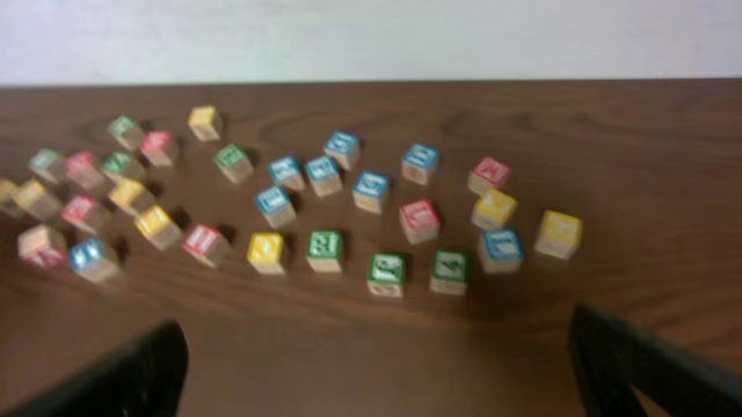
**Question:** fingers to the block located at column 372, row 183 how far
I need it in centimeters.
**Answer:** Close to 31.6 centimeters.

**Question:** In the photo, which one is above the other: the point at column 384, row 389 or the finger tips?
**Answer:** In the photo, the finger tips are above the point at column 384, row 389.

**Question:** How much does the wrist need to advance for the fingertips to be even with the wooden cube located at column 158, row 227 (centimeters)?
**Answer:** 28.3 centimeters along the approach axis.

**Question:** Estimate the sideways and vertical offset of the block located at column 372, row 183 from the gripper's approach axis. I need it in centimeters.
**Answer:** The alignment correction needed for the block located at column 372, row 183 in the gripper's own frame is 0.4 centimeters to the right and 7.4 centimeters down.

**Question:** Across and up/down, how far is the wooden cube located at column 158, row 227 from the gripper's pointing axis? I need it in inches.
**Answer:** Move 8.9 inches to the left and 4.6 inches down.

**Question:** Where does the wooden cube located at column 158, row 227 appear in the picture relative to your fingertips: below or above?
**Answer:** The wooden cube located at column 158, row 227 appears above the fingertips in the picture.

